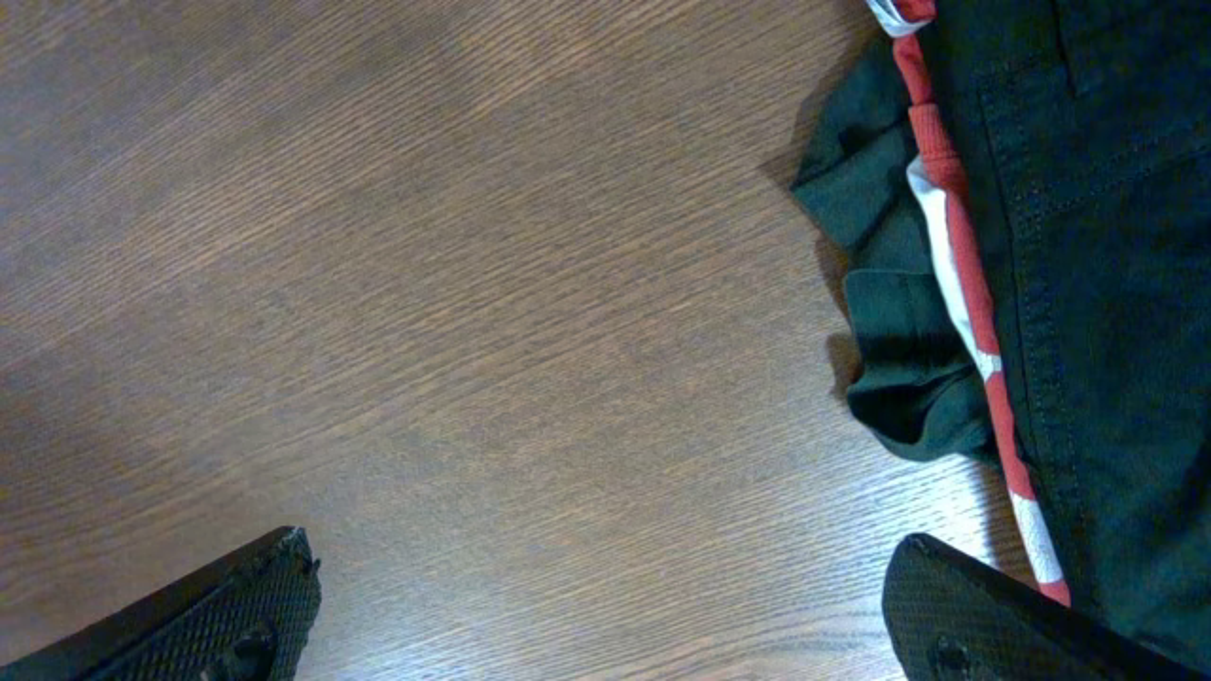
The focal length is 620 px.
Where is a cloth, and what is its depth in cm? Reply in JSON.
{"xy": [918, 403], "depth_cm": 23.8}
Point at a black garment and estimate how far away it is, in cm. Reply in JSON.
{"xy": [1073, 76], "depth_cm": 19.3}
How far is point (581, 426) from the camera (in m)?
0.270
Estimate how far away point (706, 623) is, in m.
0.278
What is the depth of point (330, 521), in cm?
29.2
